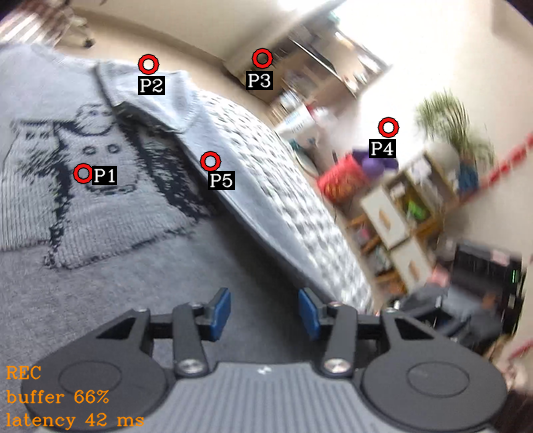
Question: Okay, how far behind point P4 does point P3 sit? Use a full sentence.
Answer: From the viewpoint, point P3 is farther than point P4 by approximately 33.4 centimetres.

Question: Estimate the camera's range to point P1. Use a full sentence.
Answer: The photo places point P1 at a depth of 14.0 centimetres.

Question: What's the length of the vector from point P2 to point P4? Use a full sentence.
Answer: The distance separating point P2 and point P4 is roughly 174.6 centimetres.

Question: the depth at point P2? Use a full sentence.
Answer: From the viewpoint of this photo, point P2 is 114.5 centimetres away.

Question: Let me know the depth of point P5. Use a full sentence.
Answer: The camera sees point P5 at a depth of 24.8 centimetres.

